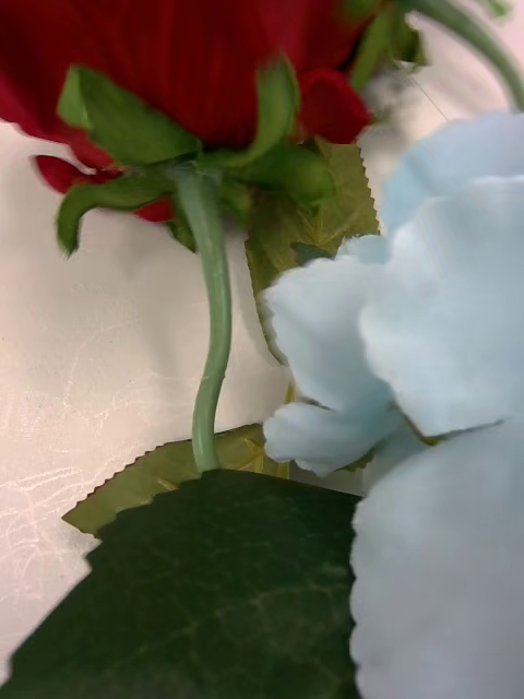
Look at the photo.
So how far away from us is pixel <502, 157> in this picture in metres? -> Roughly 0.089m.
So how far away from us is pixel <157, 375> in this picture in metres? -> Roughly 0.123m.
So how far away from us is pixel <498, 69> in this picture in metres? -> Roughly 0.143m.
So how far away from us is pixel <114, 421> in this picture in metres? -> Roughly 0.120m.
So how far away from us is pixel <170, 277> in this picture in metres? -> Roughly 0.129m.
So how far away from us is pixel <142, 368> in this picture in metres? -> Roughly 0.123m.
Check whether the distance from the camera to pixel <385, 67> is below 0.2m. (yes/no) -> yes
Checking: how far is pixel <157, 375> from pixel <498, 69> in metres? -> approx 0.151m
